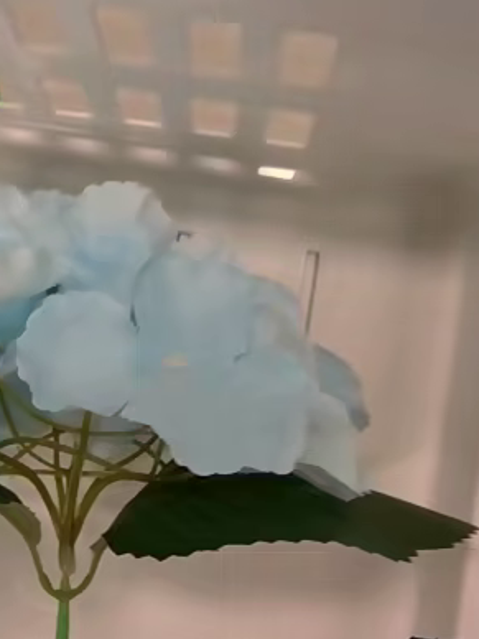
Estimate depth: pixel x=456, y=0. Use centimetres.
Roughly 15.7cm from the viewpoint.
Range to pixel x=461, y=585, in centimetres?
Approximately 20.6cm.
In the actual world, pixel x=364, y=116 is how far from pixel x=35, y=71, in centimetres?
approx 10.7cm
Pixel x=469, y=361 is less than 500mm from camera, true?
yes
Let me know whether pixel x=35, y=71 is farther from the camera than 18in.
no
